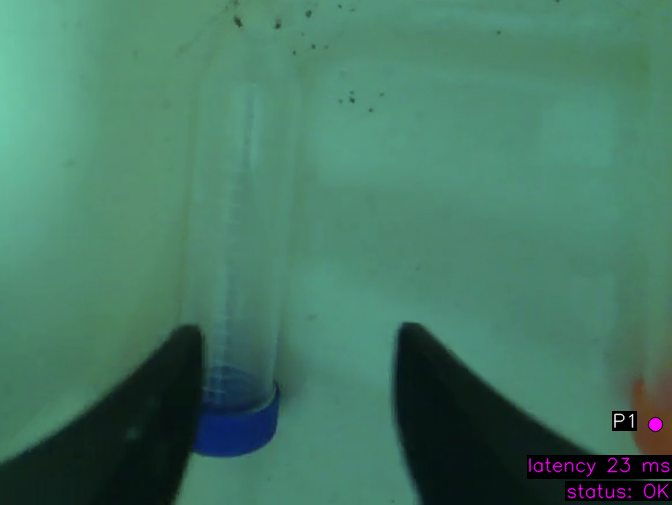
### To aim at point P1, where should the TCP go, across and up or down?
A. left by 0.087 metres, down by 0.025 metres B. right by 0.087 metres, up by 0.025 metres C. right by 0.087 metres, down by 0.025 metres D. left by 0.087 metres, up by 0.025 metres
C

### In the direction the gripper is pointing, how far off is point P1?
0.011 metres

